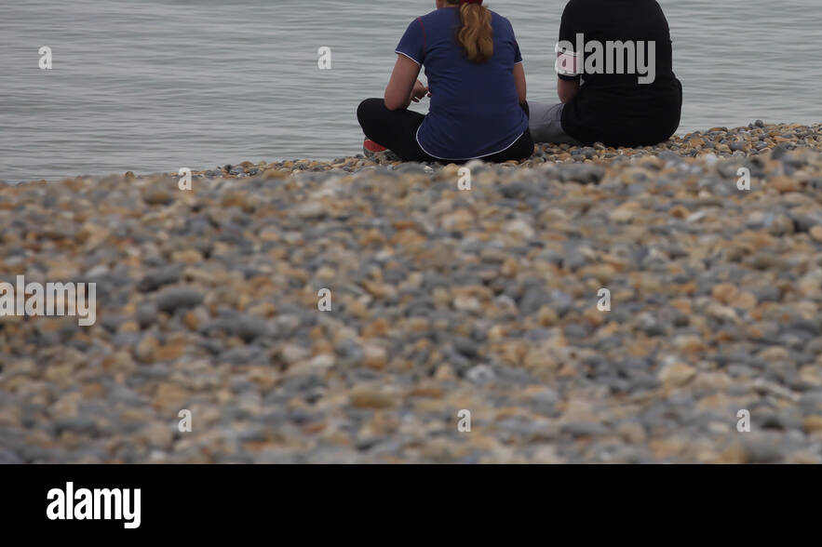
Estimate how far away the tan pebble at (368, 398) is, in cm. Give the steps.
Edge pixels: (349, 398), (393, 399)
True span: about 13.1 cm
Span in pixels = sqrt((393 - 349)^2 + (399 - 398)^2) = 44 px
Focal length: about 2540 px
Distance from the camera = focal length * true span / span in pixels = 2540 * 13.1 / 44 = 756.2 cm
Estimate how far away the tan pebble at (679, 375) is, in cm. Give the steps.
Edge pixels: (659, 379), (694, 368)
True span: about 11.6 cm
Span in pixels = sqrt((694 - 659)^2 + (379 - 368)^2) = 37 px
Distance from the camera = focal length * true span / span in pixels = 2540 * 11.6 / 37 = 796.3 cm
